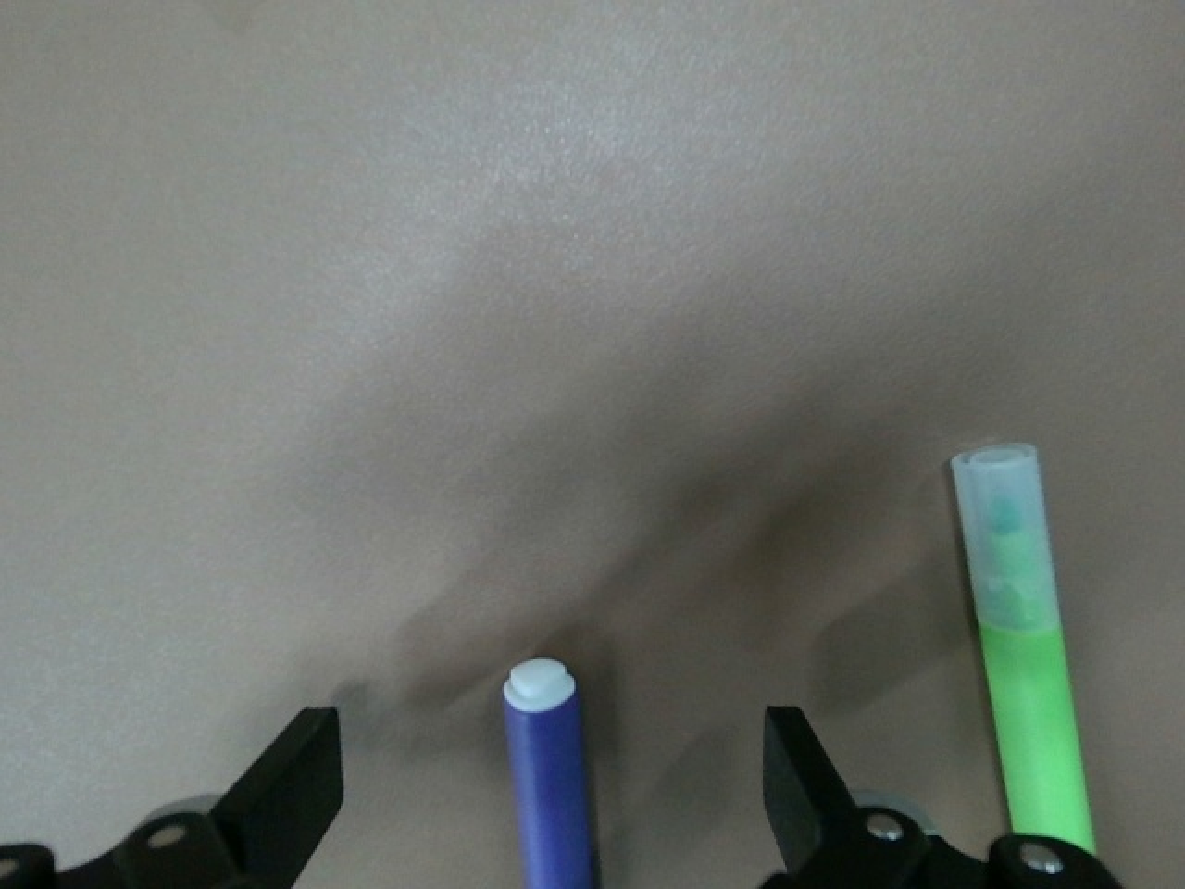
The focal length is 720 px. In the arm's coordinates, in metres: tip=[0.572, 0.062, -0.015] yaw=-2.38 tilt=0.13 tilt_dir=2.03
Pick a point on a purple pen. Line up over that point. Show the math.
Purple pen: pixel (550, 797)
Where the gripper would land: (553, 723)
Gap right in the image ≈ 0.000 m
Gap up in the image ≈ -0.010 m
Image right, in the arm's axes = (cos(yaw), sin(yaw)) = (cos(-2.38), sin(-2.38)) = (-0.724, -0.690)
Image up, in the arm's axes = (-sin(yaw), cos(yaw)) = (0.690, -0.724)
Move = gap right × image right + gap up × image up = 0.000 × (-0.724, -0.690) + (-0.010) × (0.690, -0.724) = (-0.007, 0.007) m
Goal = tip + move = (0.572, 0.062) + (-0.007, 0.007) = (0.565, 0.069) m
Length of the move = √((-0.007)² + 0.007²) = 0.010 m
Lined up to begin with (within 0.02 m)? 0.010 < 0.02, so yes
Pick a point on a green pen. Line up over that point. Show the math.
Green pen: pixel (1028, 688)
Where the gripper would land: (553, 723)
Gap right in the image ≈ 0.099 m
Gap up in the image ≈ 0.014 m
Image right, in the arm's axes = (cos(yaw), sin(yaw)) = (cos(-2.38), sin(-2.38)) = (-0.724, -0.690)
Image up, in the arm's axes = (-sin(yaw), cos(yaw)) = (0.690, -0.724)
Move = gap right × image right + gap up × image up = 0.099 × (-0.724, -0.690) + 0.014 × (0.690, -0.724) = (-0.062, -0.078) m
Goal = tip + move = (0.572, 0.062) + (-0.062, -0.078) = (0.510, -0.016) m
Length of the move = √((-0.062)² + (-0.078)²) = 0.100 m
Lined up to begin with (within 0.02 m)? 0.100 ≥ 0.02, so no
